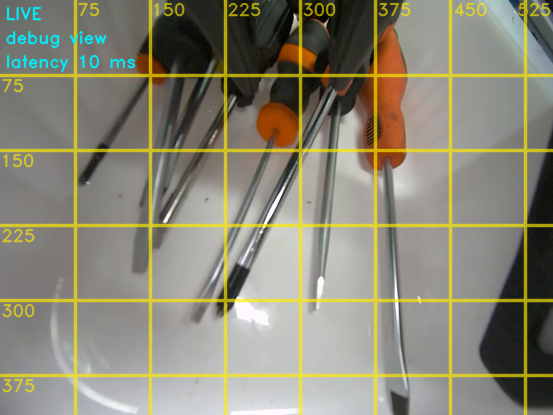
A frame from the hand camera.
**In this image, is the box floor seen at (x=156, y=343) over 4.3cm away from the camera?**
Yes.

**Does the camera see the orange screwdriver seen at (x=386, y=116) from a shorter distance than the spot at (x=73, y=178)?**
No.

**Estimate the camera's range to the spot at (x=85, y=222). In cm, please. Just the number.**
8.1

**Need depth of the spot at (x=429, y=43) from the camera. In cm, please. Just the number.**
12.8

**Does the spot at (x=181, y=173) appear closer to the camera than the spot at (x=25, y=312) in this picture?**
No.

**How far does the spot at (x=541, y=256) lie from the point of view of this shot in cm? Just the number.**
6.2

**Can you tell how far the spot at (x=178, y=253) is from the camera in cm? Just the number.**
8.5

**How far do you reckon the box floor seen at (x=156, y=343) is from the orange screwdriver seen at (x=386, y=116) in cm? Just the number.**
13.2

